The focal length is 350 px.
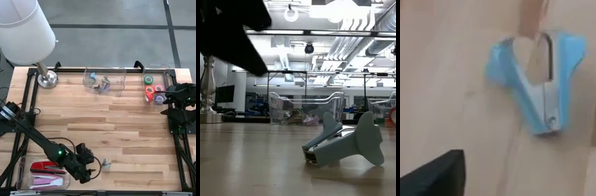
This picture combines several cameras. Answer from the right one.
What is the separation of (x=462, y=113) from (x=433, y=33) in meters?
0.052

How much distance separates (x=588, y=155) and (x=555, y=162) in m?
0.019

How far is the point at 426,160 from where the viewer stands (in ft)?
0.585

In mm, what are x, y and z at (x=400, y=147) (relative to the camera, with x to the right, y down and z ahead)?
(-49, 25, 180)

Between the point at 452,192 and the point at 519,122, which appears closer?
the point at 452,192

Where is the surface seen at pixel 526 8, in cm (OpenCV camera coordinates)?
(1.8, -5.6, 21.9)

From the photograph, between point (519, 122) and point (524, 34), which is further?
point (524, 34)

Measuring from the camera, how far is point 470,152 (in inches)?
7.15

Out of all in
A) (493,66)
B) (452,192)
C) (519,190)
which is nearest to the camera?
(452,192)

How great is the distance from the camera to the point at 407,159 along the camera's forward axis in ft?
0.583

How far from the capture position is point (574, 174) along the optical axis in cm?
18.1

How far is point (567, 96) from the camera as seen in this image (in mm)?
181

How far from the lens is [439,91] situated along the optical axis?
0.634 ft

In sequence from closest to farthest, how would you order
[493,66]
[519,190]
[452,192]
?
1. [452,192]
2. [519,190]
3. [493,66]

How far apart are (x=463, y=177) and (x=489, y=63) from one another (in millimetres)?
104

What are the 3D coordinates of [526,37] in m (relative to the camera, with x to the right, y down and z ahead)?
(0.018, -0.036, 0.211)

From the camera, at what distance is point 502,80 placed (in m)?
0.190

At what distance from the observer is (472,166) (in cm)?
17.9

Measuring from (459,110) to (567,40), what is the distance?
6.9 cm

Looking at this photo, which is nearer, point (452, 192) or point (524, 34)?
point (452, 192)

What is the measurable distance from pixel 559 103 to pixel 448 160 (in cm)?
9.7

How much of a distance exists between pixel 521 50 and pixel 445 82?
4.9 cm

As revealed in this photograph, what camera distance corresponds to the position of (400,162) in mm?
177
